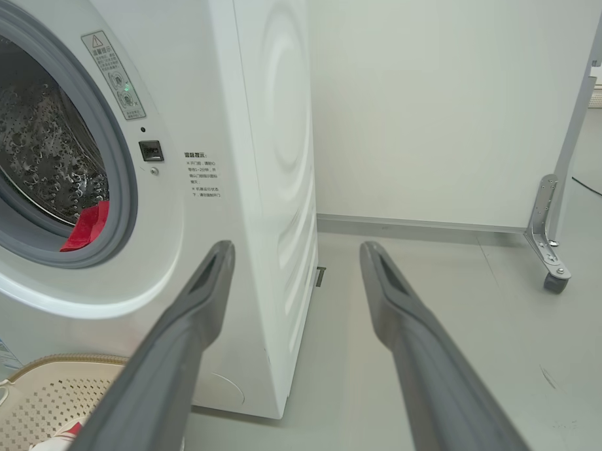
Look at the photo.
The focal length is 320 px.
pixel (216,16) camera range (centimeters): 24.2
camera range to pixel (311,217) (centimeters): 74.9
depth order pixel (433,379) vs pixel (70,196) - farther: pixel (70,196)
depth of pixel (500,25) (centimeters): 65.2
